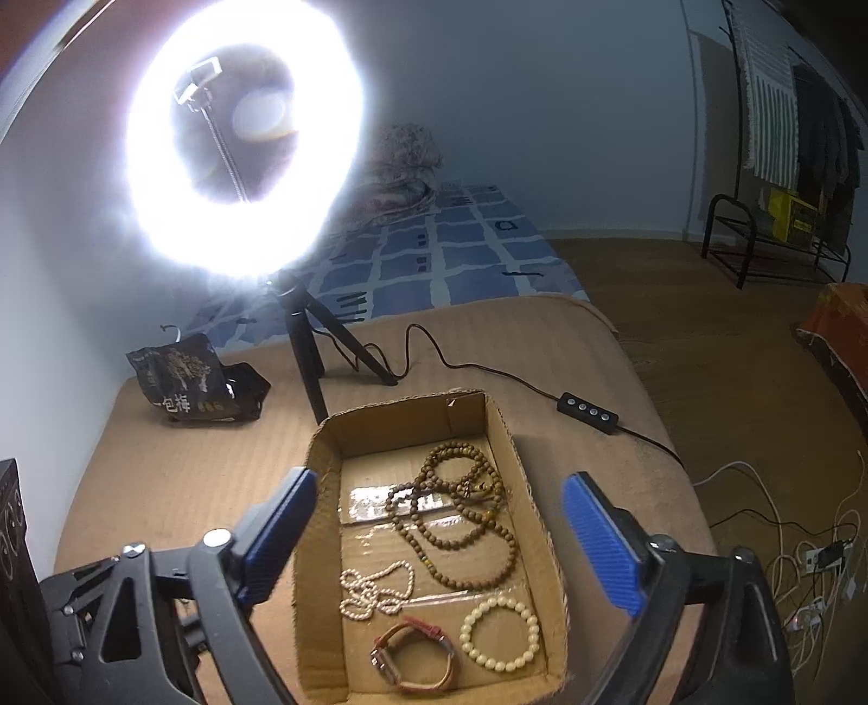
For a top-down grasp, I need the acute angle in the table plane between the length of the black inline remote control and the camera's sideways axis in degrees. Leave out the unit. 41
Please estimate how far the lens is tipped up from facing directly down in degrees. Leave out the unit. 52
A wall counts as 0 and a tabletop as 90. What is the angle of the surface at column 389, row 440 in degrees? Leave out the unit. 9
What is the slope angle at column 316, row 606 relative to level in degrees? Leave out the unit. 78
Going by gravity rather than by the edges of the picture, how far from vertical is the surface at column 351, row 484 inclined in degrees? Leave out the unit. 88
